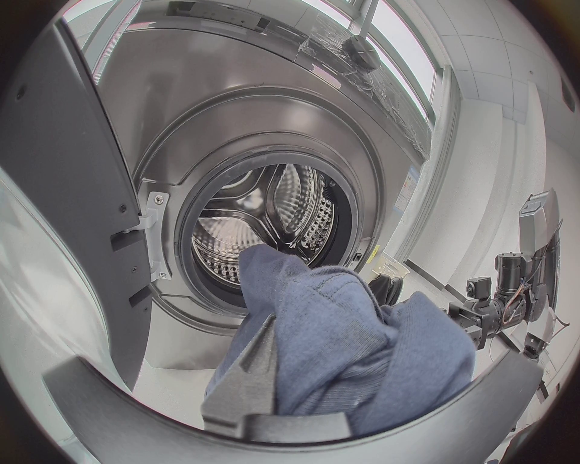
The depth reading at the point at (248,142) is 160 mm.
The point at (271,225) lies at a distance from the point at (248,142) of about 400 mm.
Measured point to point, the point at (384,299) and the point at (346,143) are 649 mm apart.
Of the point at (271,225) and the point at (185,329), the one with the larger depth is the point at (271,225).
